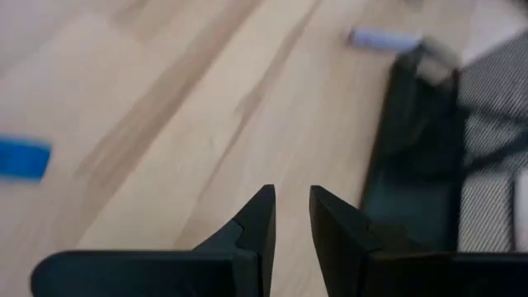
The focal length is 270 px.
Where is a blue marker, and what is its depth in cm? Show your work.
Pixel: (25, 153)
Endpoints: (23, 177), (25, 140)
Apparent size = sqrt((25 - 23)**2 + (177 - 140)**2) = 37 px
Real size ~ 2.3 cm
Distance from the camera = focal length * real size / apparent size = 270 * 2.3 / 37 = 16.8 cm
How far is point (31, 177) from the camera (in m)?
0.161
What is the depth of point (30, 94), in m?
0.174
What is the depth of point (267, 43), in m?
0.243
